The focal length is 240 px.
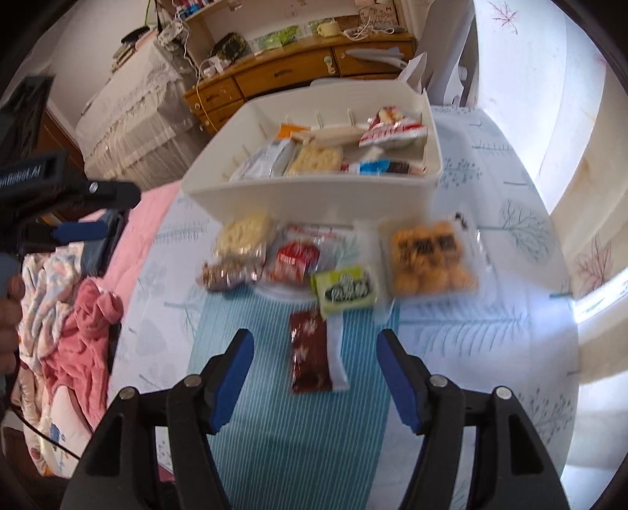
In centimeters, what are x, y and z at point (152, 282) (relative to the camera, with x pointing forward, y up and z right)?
(34.1, -2.2, -27.7)

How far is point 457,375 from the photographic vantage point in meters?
0.18

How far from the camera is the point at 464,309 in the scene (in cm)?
20.1

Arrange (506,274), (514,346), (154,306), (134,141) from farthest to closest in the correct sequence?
(134,141)
(154,306)
(506,274)
(514,346)

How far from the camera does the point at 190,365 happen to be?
0.25 meters

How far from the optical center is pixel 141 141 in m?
1.12

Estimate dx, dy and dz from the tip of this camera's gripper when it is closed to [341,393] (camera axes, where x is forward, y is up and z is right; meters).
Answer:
(0.070, -0.078, 0.023)

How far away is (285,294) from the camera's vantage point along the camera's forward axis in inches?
10.33

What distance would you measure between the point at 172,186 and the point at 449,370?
0.95 m

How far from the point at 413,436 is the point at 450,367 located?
72mm

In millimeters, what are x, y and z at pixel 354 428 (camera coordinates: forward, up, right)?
(180, -144, 36)

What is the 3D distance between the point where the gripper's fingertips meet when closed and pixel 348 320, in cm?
10.7

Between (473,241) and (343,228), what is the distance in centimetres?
14.8

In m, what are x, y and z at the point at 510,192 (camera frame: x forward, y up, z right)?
(0.237, 0.106, 0.271)

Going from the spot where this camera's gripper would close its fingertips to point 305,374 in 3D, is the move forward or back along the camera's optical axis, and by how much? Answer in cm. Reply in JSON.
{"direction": "forward", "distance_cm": 7.2}

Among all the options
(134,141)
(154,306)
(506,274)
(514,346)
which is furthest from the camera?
(134,141)

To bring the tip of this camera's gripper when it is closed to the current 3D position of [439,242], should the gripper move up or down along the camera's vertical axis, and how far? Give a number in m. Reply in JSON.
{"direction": "up", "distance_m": 0.060}

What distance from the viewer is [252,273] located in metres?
0.26

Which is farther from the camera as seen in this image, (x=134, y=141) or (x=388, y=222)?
(x=134, y=141)

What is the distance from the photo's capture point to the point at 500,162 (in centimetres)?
26.3

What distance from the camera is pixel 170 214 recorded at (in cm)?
41.8

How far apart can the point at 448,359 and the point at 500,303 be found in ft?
0.27

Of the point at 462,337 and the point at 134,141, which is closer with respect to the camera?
the point at 462,337

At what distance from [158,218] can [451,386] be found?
2.805 ft

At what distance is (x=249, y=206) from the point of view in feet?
0.91

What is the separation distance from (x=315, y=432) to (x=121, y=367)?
34.1 centimetres

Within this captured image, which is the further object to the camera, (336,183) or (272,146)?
(272,146)
